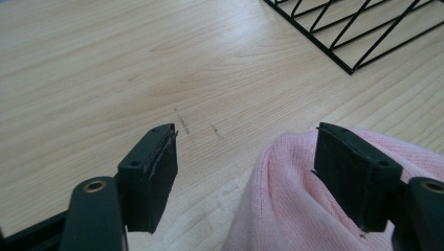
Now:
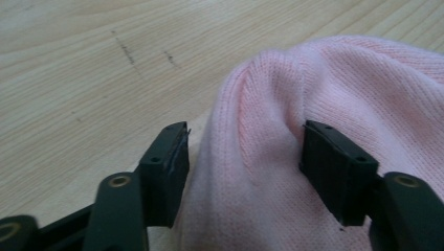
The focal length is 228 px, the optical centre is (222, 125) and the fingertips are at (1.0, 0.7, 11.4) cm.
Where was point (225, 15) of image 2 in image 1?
[258, 98]
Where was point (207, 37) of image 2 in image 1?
[244, 115]
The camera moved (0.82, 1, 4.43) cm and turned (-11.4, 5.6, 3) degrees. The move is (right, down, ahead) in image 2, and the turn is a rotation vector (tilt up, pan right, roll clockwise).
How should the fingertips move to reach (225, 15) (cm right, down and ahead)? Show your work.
Match in image 1: (258, 98)
Lens distortion: small
Corrected for the turn = (258, 98) rotated by (11.4, -5.6, -3) degrees = (234, 49)
Parallax in y = 49 − 15 = 34 px
Pixels from centre = 49 − 125 = -76 px
Depth = (focal length × move down − pixels from centre × move ahead) ÷ parallax = (228 × 1 − (-76) × 4.43) ÷ 34 = (228 − (-336.68)) ÷ 34 = 564.68 ÷ 34 = 16.6 cm
Right of the camera = (x − centre x) × depth ÷ focal length = (225 − 222) × 16.6 ÷ 228 = 0.2 cm
Down from the camera = (y − centre y) × depth ÷ focal length = (15 − 125) × 16.6 ÷ 228 = -8.0 cm
Offset = (right, down, depth) − fingertips = (0.2, -8.0, 16.6) − (1.0, 0.7, 11.4) = (-0.8, -8.7, 5.2) cm
If I closed now, would that point be between the fingertips? no
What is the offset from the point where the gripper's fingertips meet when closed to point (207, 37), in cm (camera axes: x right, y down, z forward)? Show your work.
Match in image 1: (244, 115)
Lens distortion: small
Corrected for the turn = (244, 115) rotated by (11.4, -5.6, -3) degrees = (220, 68)
Parallax in y = 68 − 37 = 31 px
Pixels from centre = 68 − 125 = -57 px
Depth = (focal length × move down − pixels from centre × move ahead) ÷ parallax = (228 × 1 − (-57) × 4.43) ÷ 31 = (228 − (-252.51)) ÷ 31 = 480.51 ÷ 31 = 15.5 cm
Right of the camera = (x − centre x) × depth ÷ focal length = (207 − 222) × 15.5 ÷ 228 = -1.0 cm
Down from the camera = (y − centre y) × depth ÷ focal length = (37 − 125) × 15.5 ÷ 228 = -6.0 cm
Offset = (right, down, depth) − fingertips = (-1.0, -6.0, 15.5) − (1.0, 0.7, 11.4) = (-2.0, -6.7, 4.1) cm
If I closed now, would that point be between the fingertips? no
